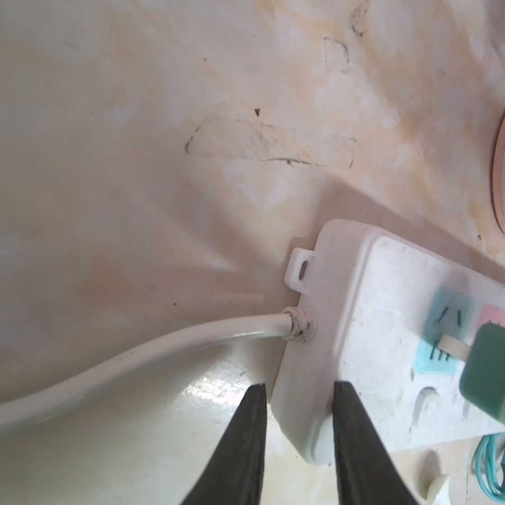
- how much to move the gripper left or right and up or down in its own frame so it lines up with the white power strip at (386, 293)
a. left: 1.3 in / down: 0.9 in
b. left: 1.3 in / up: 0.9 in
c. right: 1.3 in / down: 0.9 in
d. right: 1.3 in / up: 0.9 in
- d.
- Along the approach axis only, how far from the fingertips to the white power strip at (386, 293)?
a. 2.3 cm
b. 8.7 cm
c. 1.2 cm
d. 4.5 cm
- a.
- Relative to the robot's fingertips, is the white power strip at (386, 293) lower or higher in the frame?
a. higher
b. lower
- a.
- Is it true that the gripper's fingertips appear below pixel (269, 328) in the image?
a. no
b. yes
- b.
